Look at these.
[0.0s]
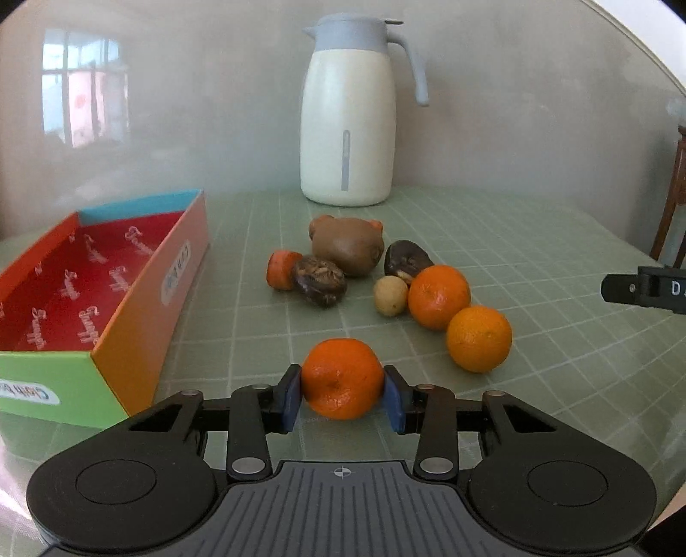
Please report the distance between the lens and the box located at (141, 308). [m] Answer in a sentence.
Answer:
The scene depth at the box located at (141, 308) is 0.144 metres.
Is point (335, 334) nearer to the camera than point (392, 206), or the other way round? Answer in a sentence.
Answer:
Of point (392, 206) and point (335, 334), nearest the camera position is point (335, 334).
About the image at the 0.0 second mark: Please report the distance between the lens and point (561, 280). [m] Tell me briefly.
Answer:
The distance from the camera to point (561, 280) is 0.269 metres.
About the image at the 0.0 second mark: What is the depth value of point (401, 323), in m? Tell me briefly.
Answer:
The depth of point (401, 323) is 0.213 metres.
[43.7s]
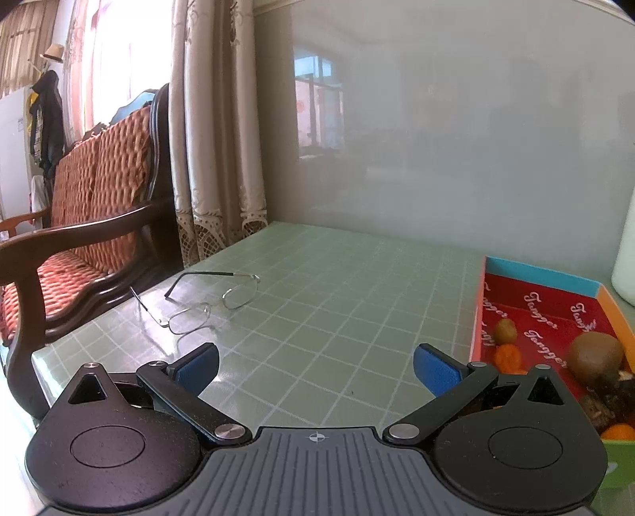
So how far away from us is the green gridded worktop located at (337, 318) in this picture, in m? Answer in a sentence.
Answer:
The scene depth at the green gridded worktop located at (337, 318) is 0.302 metres.
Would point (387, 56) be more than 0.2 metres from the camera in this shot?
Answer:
yes
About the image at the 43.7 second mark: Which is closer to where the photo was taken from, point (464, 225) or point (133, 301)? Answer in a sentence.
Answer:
Of point (464, 225) and point (133, 301), the lower depth value goes to point (133, 301).
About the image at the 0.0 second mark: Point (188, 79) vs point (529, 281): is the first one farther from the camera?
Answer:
yes
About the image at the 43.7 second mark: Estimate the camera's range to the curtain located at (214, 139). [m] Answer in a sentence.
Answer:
In camera coordinates, the curtain located at (214, 139) has a depth of 0.550 metres.
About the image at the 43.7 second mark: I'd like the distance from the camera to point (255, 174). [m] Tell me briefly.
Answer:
Point (255, 174) sits 0.597 metres from the camera.
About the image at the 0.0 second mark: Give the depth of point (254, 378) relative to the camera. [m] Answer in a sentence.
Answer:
From the look of it, point (254, 378) is 0.168 metres from the camera.
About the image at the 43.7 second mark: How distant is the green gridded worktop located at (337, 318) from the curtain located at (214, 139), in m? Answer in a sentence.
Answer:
As the crow flies, the curtain located at (214, 139) to the green gridded worktop located at (337, 318) is 0.473 metres.
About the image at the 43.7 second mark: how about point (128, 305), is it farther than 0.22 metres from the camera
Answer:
yes
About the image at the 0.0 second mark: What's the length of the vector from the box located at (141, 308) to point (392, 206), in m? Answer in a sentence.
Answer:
The estimated distance from point (392, 206) to the box located at (141, 308) is 0.340 metres.
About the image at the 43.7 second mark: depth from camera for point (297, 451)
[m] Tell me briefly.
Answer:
Along the camera's viewing axis, point (297, 451) is 0.055 metres out.
